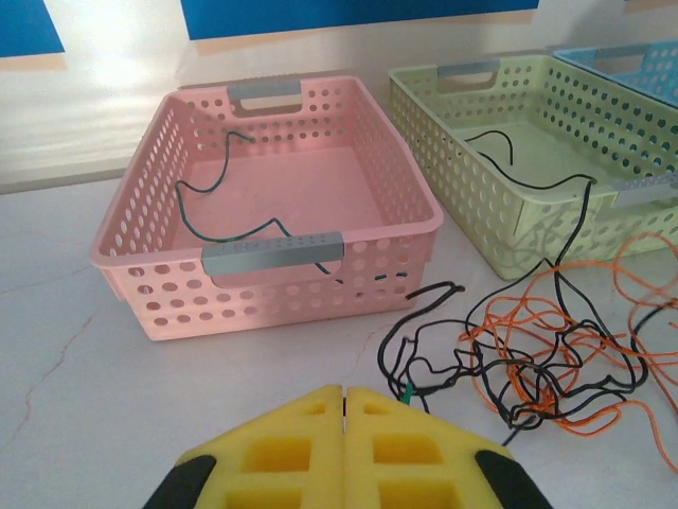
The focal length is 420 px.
### Estimate the distance that separates the pink basket at pixel 158,302 and the green basket at pixel 466,203. [centimeters]
24.8 centimetres

### Which of the pink basket at pixel 158,302 and the green basket at pixel 466,203 is the camera farther from?
the green basket

### What's the minimum gripper opening that fits around the pink basket at pixel 158,302? [centimeters]
20.8 centimetres

